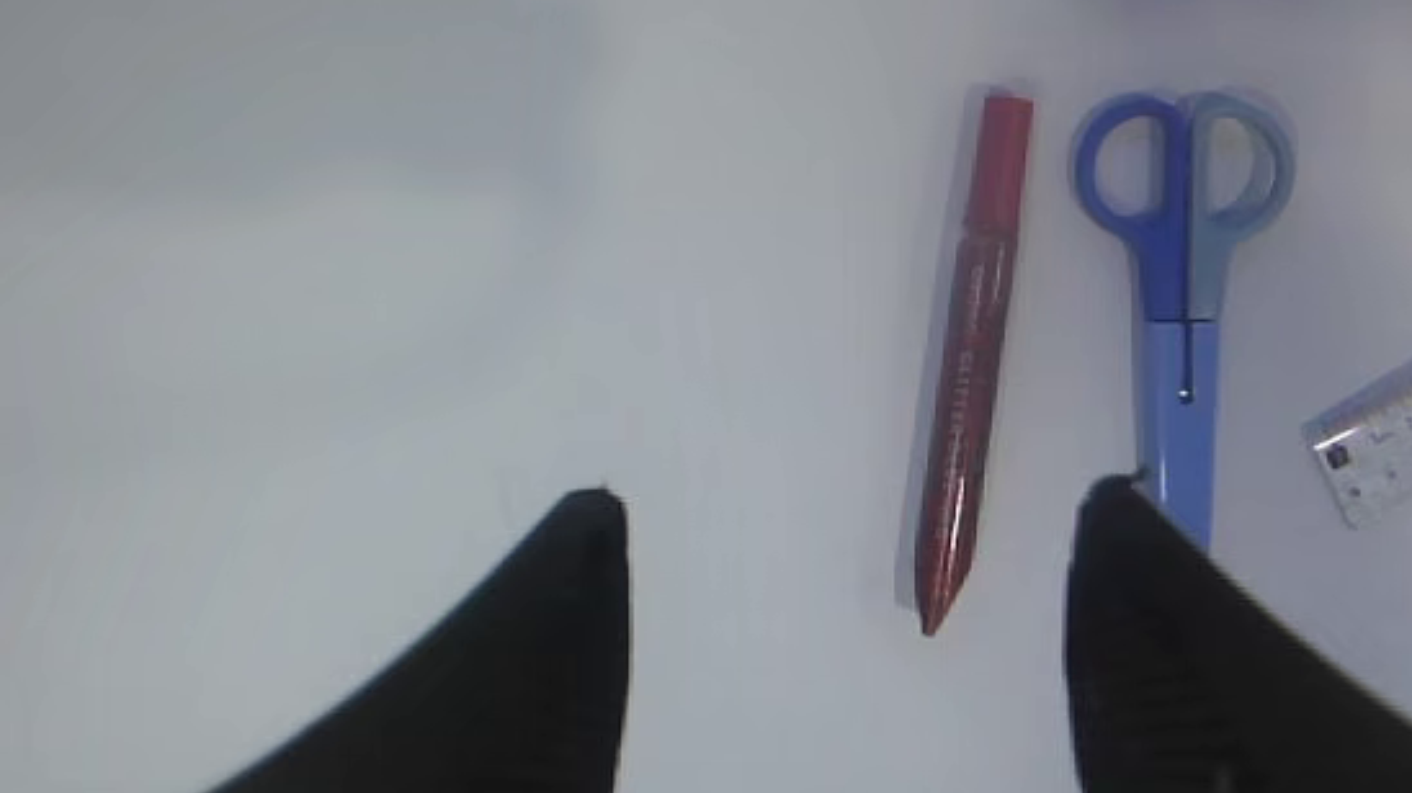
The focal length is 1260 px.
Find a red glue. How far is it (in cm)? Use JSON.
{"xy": [967, 348], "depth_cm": 30.3}
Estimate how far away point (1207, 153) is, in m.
0.317
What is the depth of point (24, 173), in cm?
29.0
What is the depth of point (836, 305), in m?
0.309
